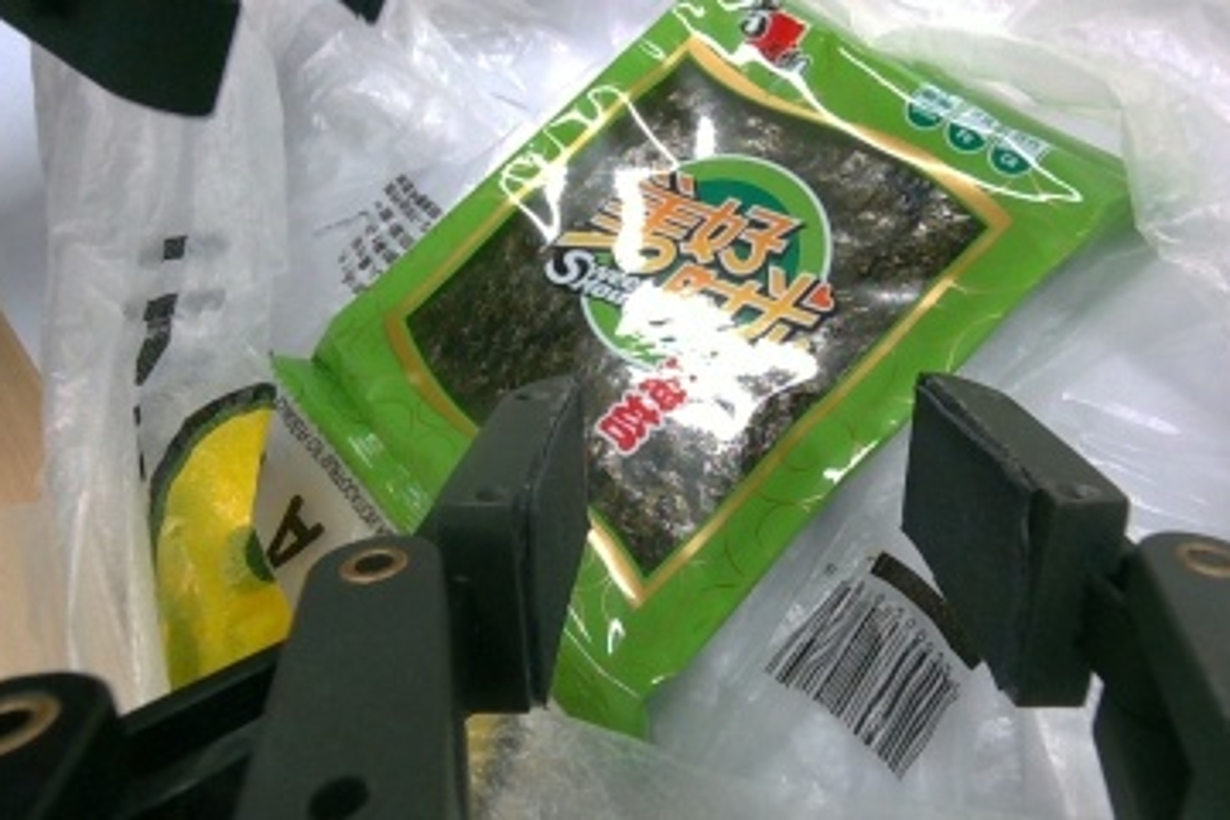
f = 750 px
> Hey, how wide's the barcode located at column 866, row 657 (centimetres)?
2.6 centimetres
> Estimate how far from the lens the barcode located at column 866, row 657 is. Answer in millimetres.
125 millimetres
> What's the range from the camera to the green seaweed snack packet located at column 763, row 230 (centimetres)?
14.7 centimetres
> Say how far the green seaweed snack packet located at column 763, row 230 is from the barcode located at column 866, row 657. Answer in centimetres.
8.2 centimetres
